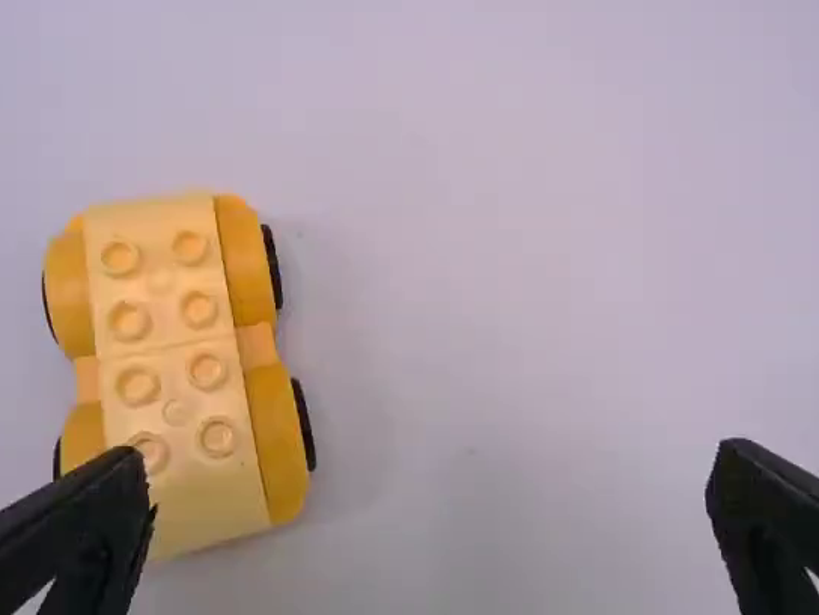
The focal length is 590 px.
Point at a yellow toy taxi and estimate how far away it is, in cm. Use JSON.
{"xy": [163, 287], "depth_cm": 14.6}
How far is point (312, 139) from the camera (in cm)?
21.3
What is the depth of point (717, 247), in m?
0.241
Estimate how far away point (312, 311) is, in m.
0.192
